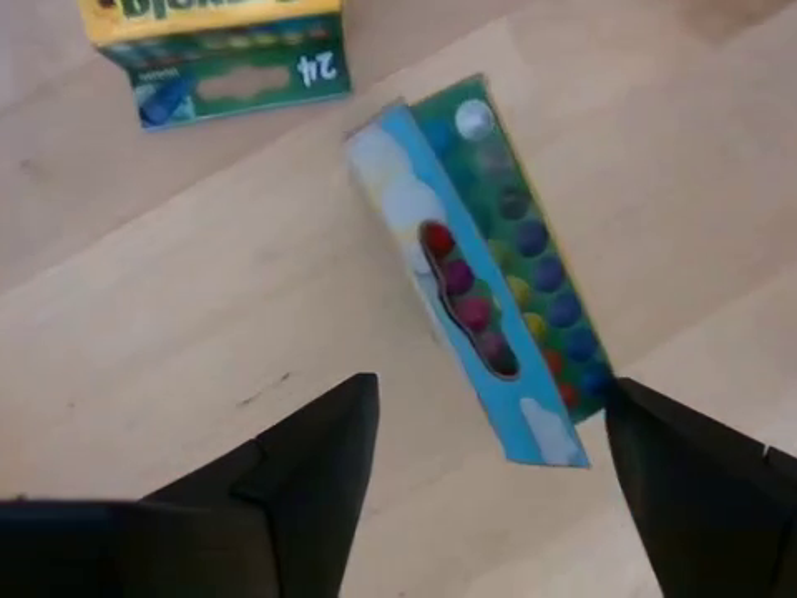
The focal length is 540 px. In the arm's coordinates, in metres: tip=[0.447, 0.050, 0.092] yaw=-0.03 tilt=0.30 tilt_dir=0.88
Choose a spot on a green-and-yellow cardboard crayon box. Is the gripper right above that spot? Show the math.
Green-and-yellow cardboard crayon box: at (220, 57)
Spot straight below the gripper: (489, 398)
Offset right in the image ≈ -0.067 m
Offset up in the image ≈ 0.091 m
Image right, in the arm's axes = (cos(yaw), sin(yaw)) = (cos(-0.03), sin(-0.03)) = (1.000, -0.030)
Image up, in the arm's axes = (-sin(yaw), cos(yaw)) = (0.030, 1.000)
Move = offset right × image right + offset up × image up = -0.067 × (1.000, -0.030) + 0.091 × (0.030, 1.000) = (-0.064, 0.093) m
Target = tip + move = (0.447, 0.050) + (-0.064, 0.093) = (0.383, 0.143) m
Length of the move = √((-0.064)² + 0.093²) = 0.113 m
Lined up (within 0.02 m)? 0.113 ≥ 0.02, so no
